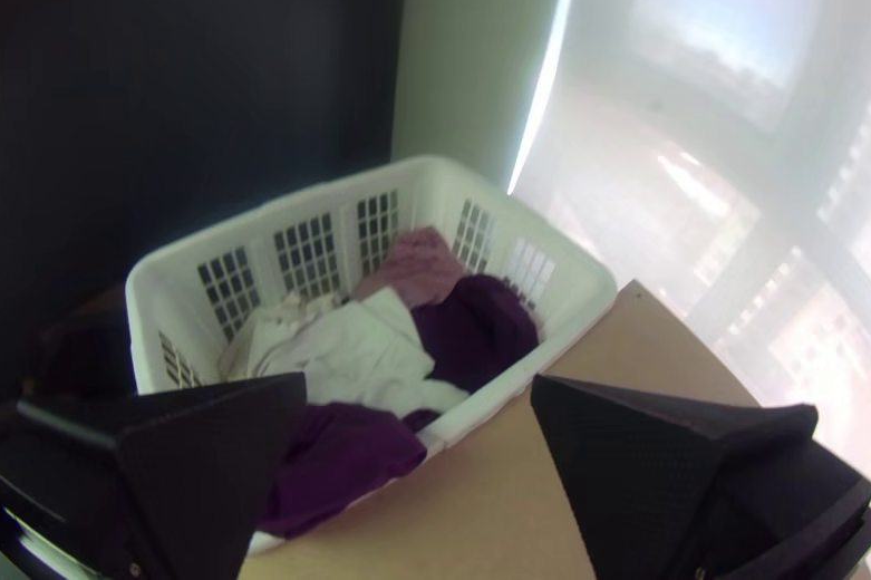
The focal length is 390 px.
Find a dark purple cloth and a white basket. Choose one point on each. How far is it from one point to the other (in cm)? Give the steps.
Dark purple cloth: at (475, 328), depth ≈ 59.3 cm
White basket: at (305, 244), depth ≈ 59.7 cm
Offset in the image plane ≈ 30.1 cm
Depth offset = 59.7 − 59.3 = 0.4 cm
Distance = √(offset in the image plane² + depth offset²) = √(30.1² + 0.4²) = 30.1 cm
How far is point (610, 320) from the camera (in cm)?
43.5
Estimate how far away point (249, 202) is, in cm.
112.0
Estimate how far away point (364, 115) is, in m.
1.175
